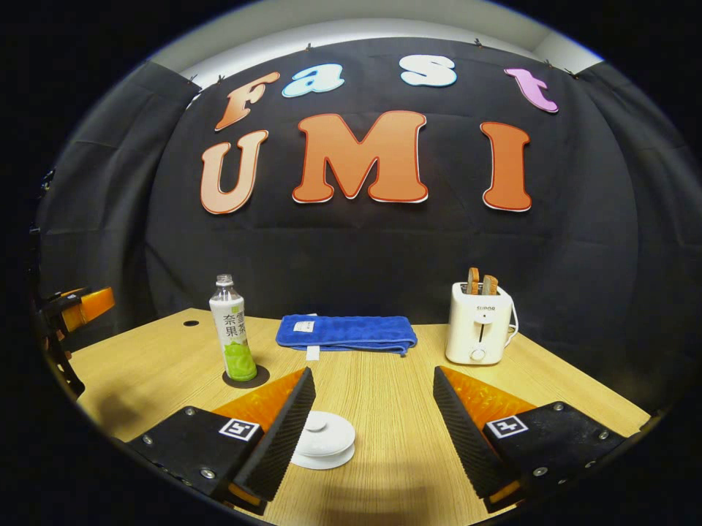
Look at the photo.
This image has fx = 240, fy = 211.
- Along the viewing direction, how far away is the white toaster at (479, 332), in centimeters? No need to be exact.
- The depth is 41 cm.
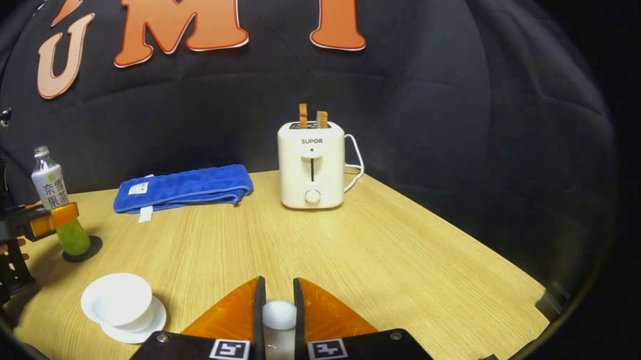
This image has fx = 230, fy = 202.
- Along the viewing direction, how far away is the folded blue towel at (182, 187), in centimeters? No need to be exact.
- The depth is 50 cm.
